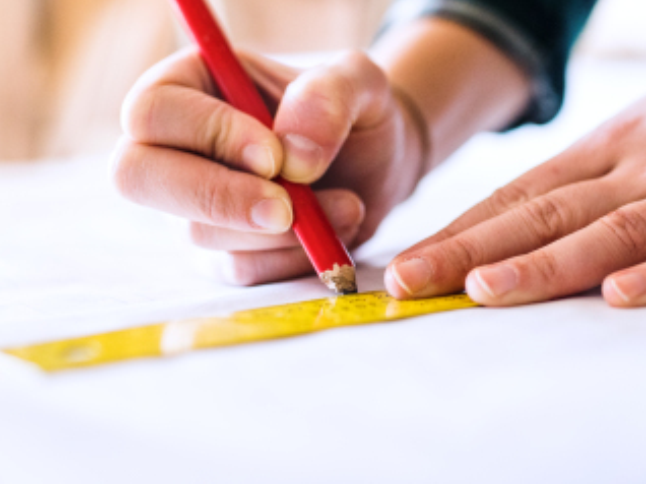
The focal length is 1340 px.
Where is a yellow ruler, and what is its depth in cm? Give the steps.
Pixel: (228, 330)
Opposite edges: (1, 350), (468, 297)
Apparent size = √((468 - 1)² + (350 - 297)²) = 470 px
Real size ≈ 13.5 cm
Depth = focal length × real size / apparent size = 1340 × 13.5 / 470 = 38.5 cm
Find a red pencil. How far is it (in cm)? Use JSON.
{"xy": [240, 94], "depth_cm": 47.7}
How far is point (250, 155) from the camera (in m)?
0.450
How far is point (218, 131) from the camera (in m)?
0.457
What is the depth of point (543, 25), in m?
0.647
